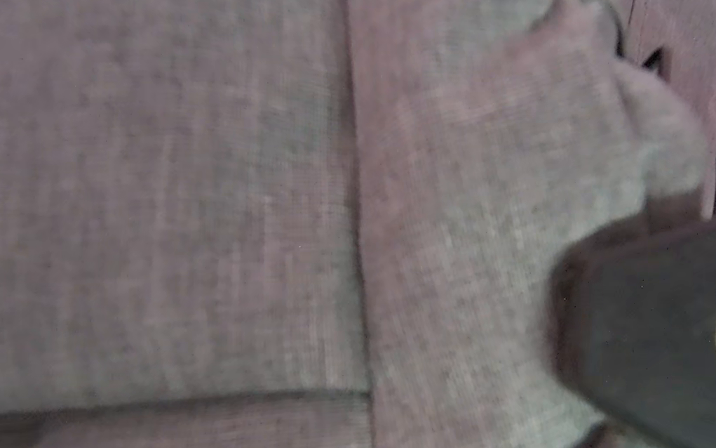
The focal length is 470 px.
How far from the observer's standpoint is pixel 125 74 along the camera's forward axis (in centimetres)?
7.2

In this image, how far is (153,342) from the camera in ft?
0.209

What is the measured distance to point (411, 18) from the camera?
6.5 centimetres

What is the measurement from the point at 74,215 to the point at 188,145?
16mm

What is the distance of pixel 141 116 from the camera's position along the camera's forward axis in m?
0.070

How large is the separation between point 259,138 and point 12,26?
0.035 meters

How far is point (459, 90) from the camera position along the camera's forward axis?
61 millimetres

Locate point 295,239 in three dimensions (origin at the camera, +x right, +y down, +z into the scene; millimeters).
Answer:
(-7, 2, 64)

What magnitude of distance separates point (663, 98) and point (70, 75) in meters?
0.077

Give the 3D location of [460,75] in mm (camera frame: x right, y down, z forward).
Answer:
(14, -18, 62)

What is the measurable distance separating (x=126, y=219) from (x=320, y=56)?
0.032 meters

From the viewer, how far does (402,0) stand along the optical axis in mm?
66

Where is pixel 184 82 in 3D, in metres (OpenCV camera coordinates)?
(-0.021, -0.017, 0.070)

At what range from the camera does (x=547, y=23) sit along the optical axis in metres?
0.061

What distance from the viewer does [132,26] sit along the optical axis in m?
0.073

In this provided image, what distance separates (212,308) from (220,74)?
29 millimetres

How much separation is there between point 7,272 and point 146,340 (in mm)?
17

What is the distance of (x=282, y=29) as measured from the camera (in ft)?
0.235
